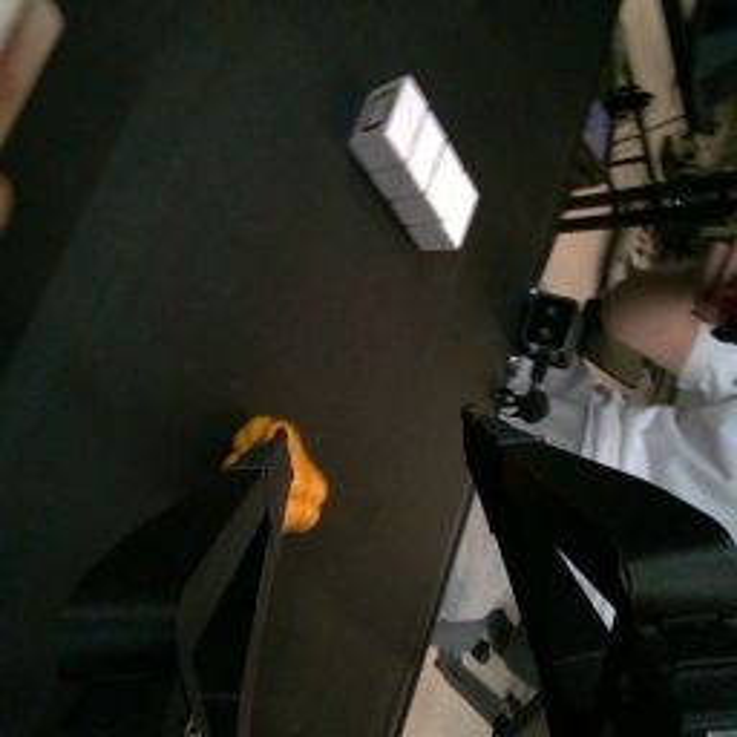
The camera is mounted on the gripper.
Compared with pixel 346,76, is pixel 93,531 farther from the camera? Answer yes or no.
No.

How far back from the lens is pixel 90,73?
About 8.5 inches.

Measure how much further back pixel 715,93 is relative to pixel 712,617.
About 25.5 inches.

